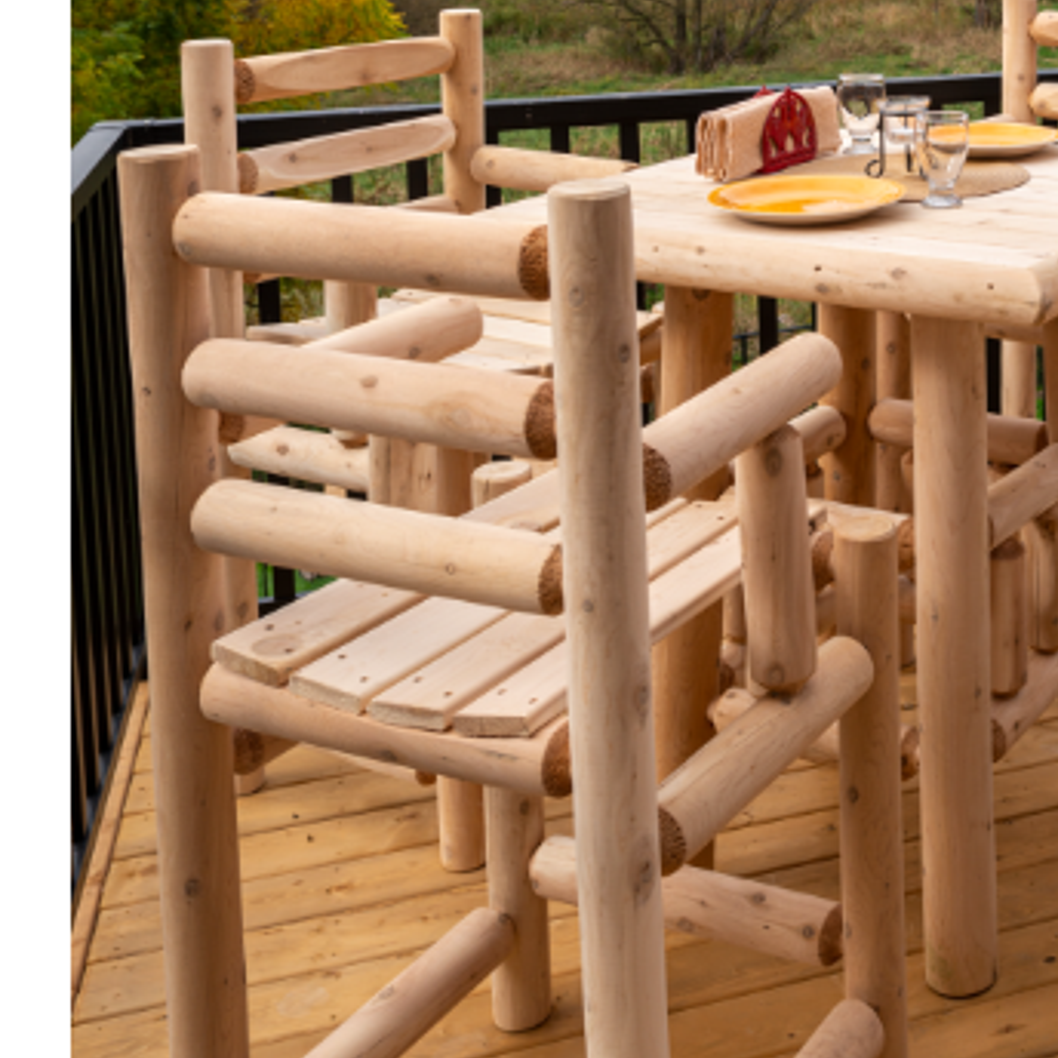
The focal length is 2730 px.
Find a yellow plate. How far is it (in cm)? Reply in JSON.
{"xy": [807, 198], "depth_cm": 347.9}
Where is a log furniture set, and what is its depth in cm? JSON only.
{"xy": [715, 527], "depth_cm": 306.5}
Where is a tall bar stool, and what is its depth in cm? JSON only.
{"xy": [509, 739], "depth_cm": 266.6}
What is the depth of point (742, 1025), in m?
3.350
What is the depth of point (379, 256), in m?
2.566
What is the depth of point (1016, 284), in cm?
312.5
